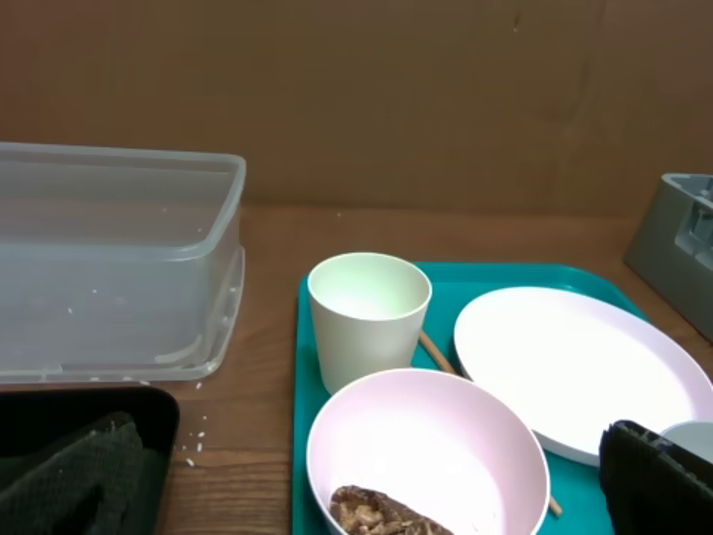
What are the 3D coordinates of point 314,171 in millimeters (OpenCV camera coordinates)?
(-51, -118, 597)

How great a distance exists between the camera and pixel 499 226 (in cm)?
60.5

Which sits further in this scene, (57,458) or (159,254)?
(159,254)

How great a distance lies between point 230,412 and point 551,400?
22.0 cm

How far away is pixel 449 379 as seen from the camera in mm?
283

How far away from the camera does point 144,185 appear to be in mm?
436

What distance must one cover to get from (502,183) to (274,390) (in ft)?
1.398

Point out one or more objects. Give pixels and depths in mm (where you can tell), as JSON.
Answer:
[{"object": "black tray", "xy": [146, 421]}, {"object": "table", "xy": [490, 238], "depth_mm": 572}, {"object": "cup", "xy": [370, 315]}]

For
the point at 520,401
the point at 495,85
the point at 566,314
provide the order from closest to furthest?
the point at 520,401, the point at 566,314, the point at 495,85

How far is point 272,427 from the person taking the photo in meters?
0.308

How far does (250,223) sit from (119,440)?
1.586 feet

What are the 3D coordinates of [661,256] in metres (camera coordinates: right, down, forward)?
(0.318, -0.012, 0.488)

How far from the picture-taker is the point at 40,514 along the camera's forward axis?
0.227ft

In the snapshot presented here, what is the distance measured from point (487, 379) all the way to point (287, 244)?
26.7 centimetres

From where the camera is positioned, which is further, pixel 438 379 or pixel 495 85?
pixel 495 85

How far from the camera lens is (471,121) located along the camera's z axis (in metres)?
0.578

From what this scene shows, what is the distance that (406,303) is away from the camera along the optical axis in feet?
1.056

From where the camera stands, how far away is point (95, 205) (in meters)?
0.446
